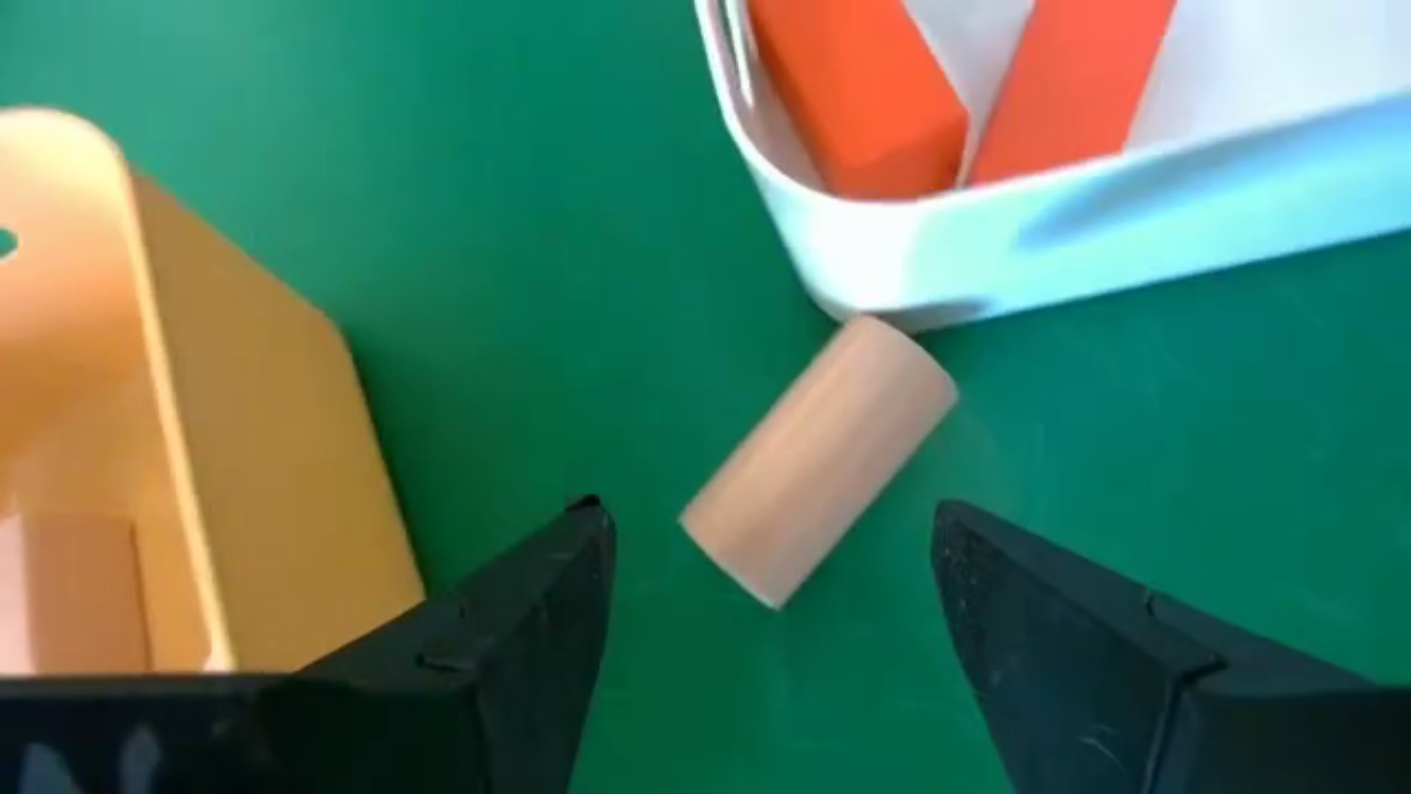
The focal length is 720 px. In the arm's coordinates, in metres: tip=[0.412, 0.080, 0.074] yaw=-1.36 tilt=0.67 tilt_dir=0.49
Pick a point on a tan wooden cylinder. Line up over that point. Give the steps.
Tan wooden cylinder: pixel (819, 459)
Spot straight below the gripper: (814, 560)
Error right in the image ≈ 0.002 m
Error up in the image ≈ 0.021 m
Image right, in the arm's axes = (cos(yaw), sin(yaw)) = (cos(-1.36), sin(-1.36)) = (0.209, -0.978)
Image up, in the arm's axes = (-sin(yaw), cos(yaw)) = (0.978, 0.209)
Move = error right × image right + error up × image up = 0.002 × (0.209, -0.978) + 0.021 × (0.978, 0.209) = (0.021, 0.002) m
New position = tip + move = (0.412, 0.080) + (0.021, 0.002) = (0.433, 0.082) m
Distance to move = √(0.021² + 0.002²) = 0.021 m
Lined up to begin with (within 0.02 m)? 0.021 ≥ 0.02, so no
